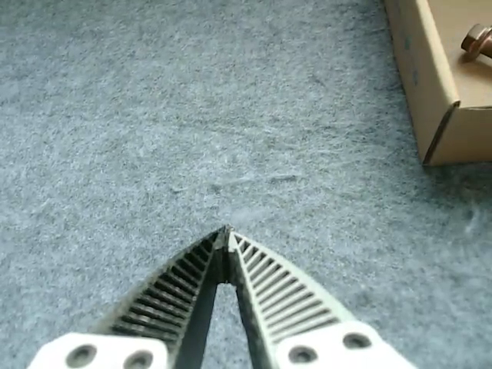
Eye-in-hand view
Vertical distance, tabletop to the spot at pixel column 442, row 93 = 0.048 m
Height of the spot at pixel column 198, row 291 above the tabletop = 0.079 m
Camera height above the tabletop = 0.174 m
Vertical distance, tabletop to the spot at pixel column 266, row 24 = 0.000 m
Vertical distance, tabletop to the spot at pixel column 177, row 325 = 0.088 m
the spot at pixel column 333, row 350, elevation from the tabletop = 0.091 m
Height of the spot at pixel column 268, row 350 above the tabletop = 0.090 m
